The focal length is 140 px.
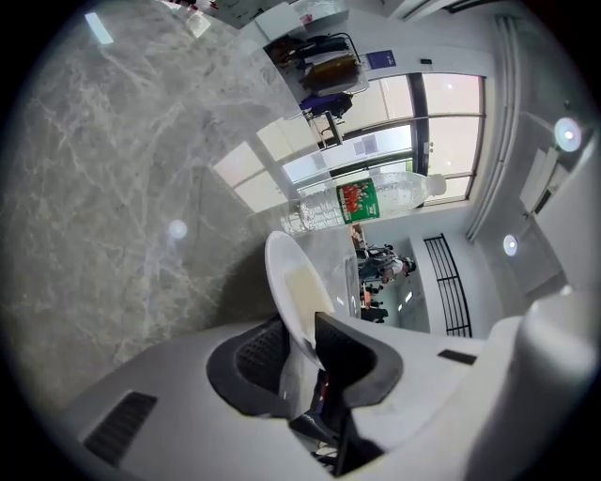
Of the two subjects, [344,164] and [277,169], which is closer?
[277,169]

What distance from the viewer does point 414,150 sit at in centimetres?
262.4

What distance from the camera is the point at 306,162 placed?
0.34 meters

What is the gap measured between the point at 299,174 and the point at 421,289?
5.42m

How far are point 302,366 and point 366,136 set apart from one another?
13.053ft

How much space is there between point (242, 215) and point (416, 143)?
4.33 meters

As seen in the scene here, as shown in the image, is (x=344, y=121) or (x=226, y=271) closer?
(x=226, y=271)

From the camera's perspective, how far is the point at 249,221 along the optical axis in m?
0.14

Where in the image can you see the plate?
[286, 294]

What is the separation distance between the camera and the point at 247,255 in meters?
0.13

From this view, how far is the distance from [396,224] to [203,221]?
528.0 cm

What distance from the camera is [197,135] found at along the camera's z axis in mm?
93

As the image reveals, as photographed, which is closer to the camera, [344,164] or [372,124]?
[372,124]

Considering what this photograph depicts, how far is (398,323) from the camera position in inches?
211.34

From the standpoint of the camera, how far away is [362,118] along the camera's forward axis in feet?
7.84

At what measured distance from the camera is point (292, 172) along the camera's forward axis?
0.842ft

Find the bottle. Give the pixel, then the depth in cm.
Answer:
(362, 202), 20.5 cm

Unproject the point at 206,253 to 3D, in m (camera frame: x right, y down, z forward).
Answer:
(-0.074, 0.009, 0.096)

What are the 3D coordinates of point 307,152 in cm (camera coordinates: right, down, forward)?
(1.5, -25.4, 36.9)
